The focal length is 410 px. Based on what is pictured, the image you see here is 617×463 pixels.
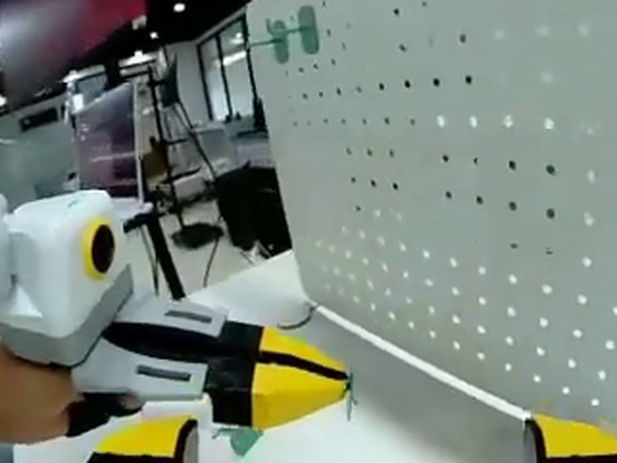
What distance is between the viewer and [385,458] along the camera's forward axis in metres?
0.275

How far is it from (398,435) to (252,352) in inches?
6.92

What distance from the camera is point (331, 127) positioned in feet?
1.150

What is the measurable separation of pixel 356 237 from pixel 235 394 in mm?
234

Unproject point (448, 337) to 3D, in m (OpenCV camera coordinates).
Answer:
(0.116, 0.089, 0.317)

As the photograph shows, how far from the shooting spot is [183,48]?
222.69 inches

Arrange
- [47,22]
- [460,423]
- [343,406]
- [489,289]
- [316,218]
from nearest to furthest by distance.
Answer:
[489,289]
[460,423]
[343,406]
[316,218]
[47,22]

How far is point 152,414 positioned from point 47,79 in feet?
2.619

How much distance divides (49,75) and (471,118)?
0.805 meters

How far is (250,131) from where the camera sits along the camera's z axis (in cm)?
305.2

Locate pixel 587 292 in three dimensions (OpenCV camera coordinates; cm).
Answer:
(16.3, 3.7, 19.7)

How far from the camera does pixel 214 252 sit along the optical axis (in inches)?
118.33

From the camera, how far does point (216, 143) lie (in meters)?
5.033

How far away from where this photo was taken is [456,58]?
0.220 metres

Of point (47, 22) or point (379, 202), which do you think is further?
point (47, 22)

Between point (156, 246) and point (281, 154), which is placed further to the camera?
point (156, 246)

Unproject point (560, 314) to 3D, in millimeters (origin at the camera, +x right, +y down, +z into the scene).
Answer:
(158, 53, 218)

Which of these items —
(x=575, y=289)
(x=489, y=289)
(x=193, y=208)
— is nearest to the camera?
(x=575, y=289)

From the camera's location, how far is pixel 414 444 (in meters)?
0.281

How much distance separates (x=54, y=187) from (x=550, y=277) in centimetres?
633.0

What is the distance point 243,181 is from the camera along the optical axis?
2.681m

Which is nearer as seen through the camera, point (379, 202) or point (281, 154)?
point (379, 202)

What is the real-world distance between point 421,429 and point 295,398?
175mm
